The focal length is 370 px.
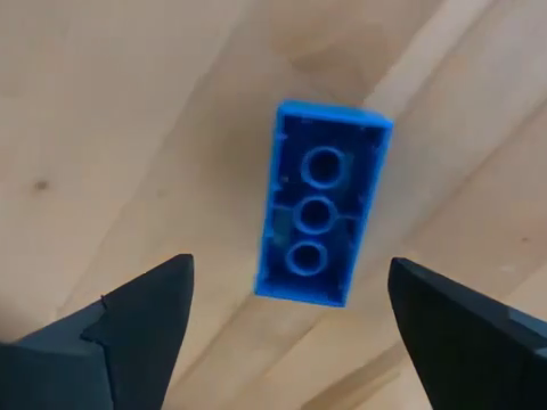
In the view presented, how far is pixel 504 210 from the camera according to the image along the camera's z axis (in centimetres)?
13.6

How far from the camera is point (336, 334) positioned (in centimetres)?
15.3

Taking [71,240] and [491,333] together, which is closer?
[491,333]

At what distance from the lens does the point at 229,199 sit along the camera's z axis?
134 mm

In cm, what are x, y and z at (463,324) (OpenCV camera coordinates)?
(3.7, 2.3, 7.3)

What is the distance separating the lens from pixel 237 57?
0.118 metres

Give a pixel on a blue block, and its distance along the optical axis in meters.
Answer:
[321,205], 0.120 meters

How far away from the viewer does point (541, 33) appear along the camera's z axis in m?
0.117

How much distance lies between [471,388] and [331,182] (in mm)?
64

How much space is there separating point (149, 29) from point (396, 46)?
0.256 ft

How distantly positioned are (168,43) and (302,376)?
5.59 inches

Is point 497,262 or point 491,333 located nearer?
point 491,333

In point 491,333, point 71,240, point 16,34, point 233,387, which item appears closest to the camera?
point 491,333

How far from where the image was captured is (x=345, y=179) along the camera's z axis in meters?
0.117

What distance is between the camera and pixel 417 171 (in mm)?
131

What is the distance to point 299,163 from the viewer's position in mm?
116

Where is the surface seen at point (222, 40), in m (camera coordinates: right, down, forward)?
(-0.016, -0.052, 0.116)

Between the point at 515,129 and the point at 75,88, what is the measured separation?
0.487 ft
